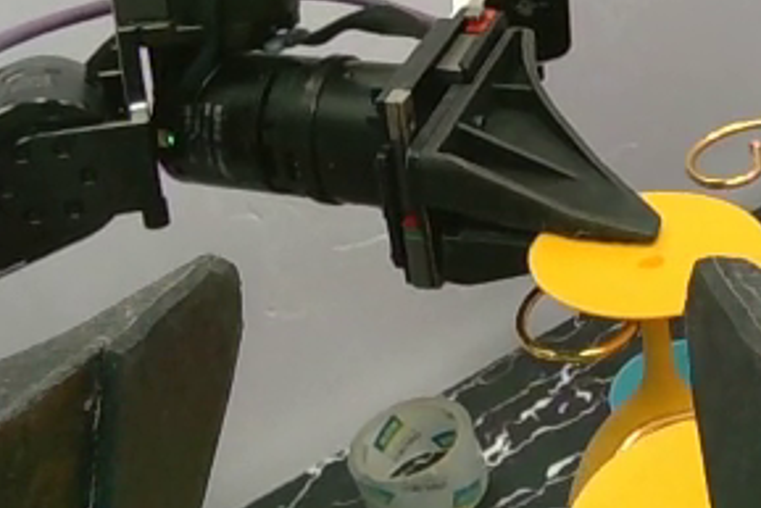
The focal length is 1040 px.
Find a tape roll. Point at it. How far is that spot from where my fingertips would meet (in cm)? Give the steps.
Where the fingertips would meet: at (461, 274), depth ~ 14.9 cm
Tape roll: at (443, 469), depth ~ 72.6 cm
Forward = object depth - fingertip depth = 72.6 - 14.9 = 57.7 cm
Right of the fingertips ~ -4.4 cm
Down from the fingertips ~ 20.3 cm
Distance = sqrt(forward**2 + right**2 + down**2) = sqrt(57.7**2 + (-4.4)**2 + 20.3**2) = 61.3 cm
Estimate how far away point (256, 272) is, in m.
0.80
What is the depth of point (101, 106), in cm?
38.4
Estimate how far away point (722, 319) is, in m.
0.13
